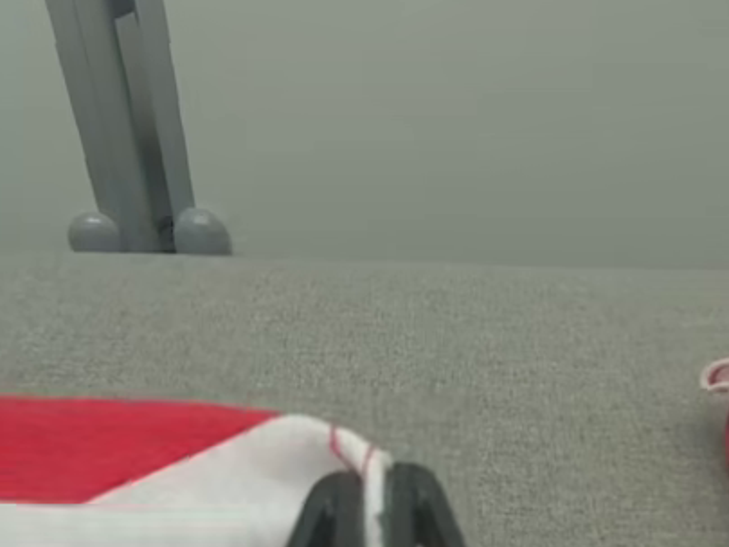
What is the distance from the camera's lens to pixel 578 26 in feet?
1.816

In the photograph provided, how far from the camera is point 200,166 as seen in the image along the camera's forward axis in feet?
2.071

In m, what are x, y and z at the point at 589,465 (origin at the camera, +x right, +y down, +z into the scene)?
(0.060, 0.051, 0.233)

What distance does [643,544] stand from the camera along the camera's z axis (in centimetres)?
20.6

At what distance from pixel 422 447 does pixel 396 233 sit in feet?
1.322

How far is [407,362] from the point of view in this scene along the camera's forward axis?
0.280m

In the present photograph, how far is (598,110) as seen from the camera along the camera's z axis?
0.577 m

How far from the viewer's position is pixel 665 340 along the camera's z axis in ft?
0.969

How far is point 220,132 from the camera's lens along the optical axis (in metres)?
0.616

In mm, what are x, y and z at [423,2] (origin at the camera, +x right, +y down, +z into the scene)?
(34, -158, 558)

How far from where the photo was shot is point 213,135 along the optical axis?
24.35 inches

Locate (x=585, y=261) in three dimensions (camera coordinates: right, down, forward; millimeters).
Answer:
(153, -7, 625)

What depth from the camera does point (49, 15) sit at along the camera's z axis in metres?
0.582
